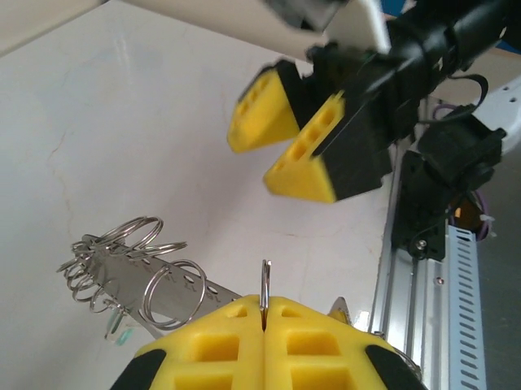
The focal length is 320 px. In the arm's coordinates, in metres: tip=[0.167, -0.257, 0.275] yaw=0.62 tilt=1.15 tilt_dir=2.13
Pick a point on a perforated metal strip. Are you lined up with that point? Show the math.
Perforated metal strip: pixel (467, 375)
Spot straight below the gripper: below the picture
Gap right in the picture ≈ 0.251 m
Gap up in the picture ≈ 0.036 m
Picture right, in the arm's axes = (cos(yaw), sin(yaw)) = (cos(0.62), sin(0.62)) = (0.814, 0.581)
Picture up, in the arm's axes = (-sin(yaw), cos(yaw)) = (-0.581, 0.814)
Move = gap right * picture right + gap up * picture up = 0.251 * (0.814, 0.581) + 0.036 * (-0.581, 0.814) = (0.183, 0.175) m
Target = tip + move = (0.167, -0.257) + (0.183, 0.175) = (0.350, -0.082) m
Length of the move = sqrt(0.183^2 + 0.175^2) = 0.253 m
Lined up (within 0.02 m)? 0.253 >= 0.02, so no
